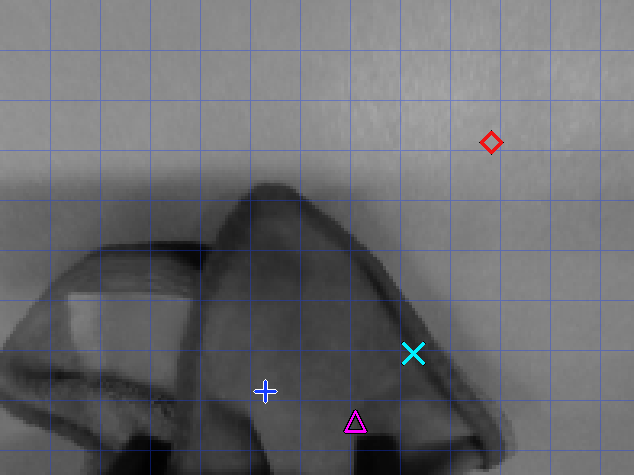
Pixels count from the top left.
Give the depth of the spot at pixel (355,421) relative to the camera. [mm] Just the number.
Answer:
129
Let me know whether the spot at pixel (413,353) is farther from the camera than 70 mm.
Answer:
Yes.
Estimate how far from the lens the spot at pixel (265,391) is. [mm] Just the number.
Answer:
127
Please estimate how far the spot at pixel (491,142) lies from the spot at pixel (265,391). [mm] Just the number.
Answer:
80
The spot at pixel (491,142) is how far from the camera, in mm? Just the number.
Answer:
142
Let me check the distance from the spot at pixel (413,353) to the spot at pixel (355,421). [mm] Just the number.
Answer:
22
